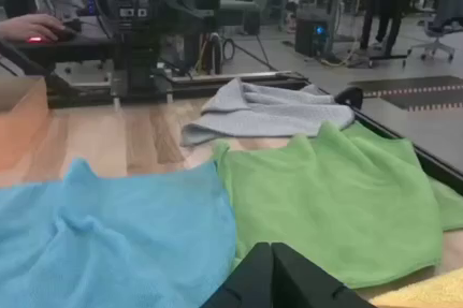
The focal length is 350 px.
I'm aiming for the teal towel near (86,250): left or right from here?
left
I want to know the distance between the gripper fingertips and the green towel near (334,194). [inches] Digits only.
13.3
tcp to the teal towel near (86,250) along the approach axis, how far
[inches] Digits only.
8.1
